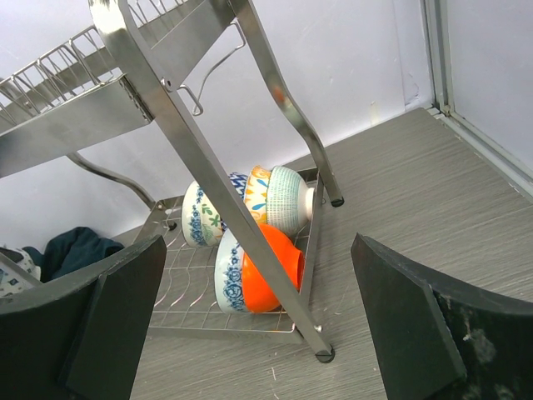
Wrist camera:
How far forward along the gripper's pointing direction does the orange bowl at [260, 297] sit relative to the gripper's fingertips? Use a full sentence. The axial distance from the jaws to the orange bowl at [260, 297] is 7.4cm.
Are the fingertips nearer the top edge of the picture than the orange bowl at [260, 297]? Yes.
